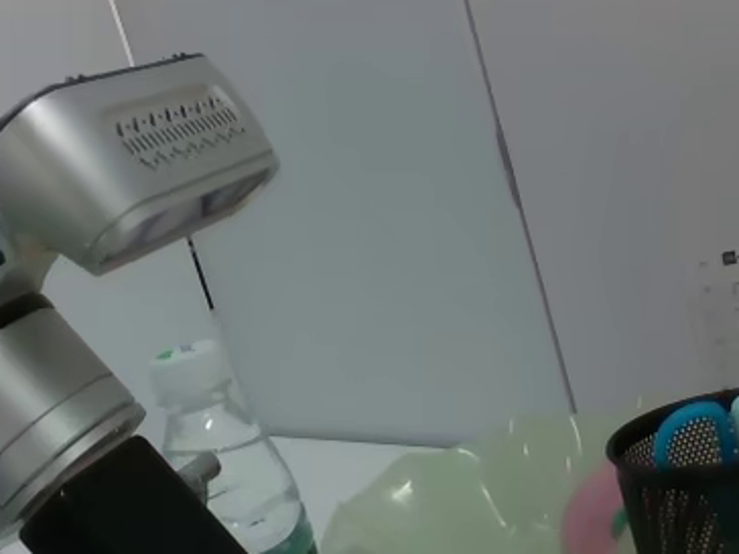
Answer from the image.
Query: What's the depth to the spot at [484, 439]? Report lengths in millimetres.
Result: 711 mm.
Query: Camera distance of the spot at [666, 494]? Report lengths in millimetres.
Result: I'd say 432 mm.
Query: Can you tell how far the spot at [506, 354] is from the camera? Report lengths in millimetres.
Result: Maybe 817 mm.
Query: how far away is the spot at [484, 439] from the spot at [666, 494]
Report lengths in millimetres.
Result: It's about 282 mm.
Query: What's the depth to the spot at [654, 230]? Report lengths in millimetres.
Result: Depth: 690 mm.
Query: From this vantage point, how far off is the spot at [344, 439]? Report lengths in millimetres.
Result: Approximately 1004 mm.
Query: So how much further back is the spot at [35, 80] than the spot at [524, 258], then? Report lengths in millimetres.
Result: It's 237 mm deeper.
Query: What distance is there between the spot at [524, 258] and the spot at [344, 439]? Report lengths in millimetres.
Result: About 296 mm apart.
